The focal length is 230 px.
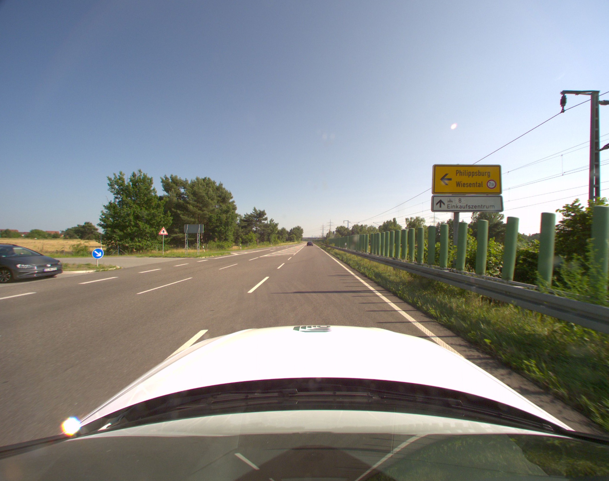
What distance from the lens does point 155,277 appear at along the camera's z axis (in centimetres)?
1025

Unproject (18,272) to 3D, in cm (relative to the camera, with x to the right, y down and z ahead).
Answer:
(-1180, 133, 927)

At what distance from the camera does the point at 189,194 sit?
41721mm

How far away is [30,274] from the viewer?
9.53 metres

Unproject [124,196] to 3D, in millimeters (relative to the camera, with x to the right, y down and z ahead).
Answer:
(-23385, -5300, 28994)

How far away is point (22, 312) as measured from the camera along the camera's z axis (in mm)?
5214

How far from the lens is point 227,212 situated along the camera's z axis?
43.1 metres

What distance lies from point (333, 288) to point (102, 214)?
32636 mm

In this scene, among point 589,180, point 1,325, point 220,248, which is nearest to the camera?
point 1,325

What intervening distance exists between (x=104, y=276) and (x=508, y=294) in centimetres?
1492

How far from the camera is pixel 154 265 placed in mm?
15321

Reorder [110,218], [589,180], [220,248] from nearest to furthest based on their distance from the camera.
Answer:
[589,180], [110,218], [220,248]

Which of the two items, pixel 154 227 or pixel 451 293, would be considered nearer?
pixel 451 293

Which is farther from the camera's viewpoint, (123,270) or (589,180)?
(123,270)

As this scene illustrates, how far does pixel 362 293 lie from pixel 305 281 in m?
2.71

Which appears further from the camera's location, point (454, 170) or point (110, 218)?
point (110, 218)

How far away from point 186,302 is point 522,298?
6.95m

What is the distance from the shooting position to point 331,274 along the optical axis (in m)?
10.3

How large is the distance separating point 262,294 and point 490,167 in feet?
25.5

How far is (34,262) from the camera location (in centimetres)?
963

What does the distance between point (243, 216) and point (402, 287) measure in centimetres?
7507

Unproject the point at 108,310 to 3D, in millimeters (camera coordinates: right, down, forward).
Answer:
(-4564, 1614, 5200)

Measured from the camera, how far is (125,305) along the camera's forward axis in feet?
18.9
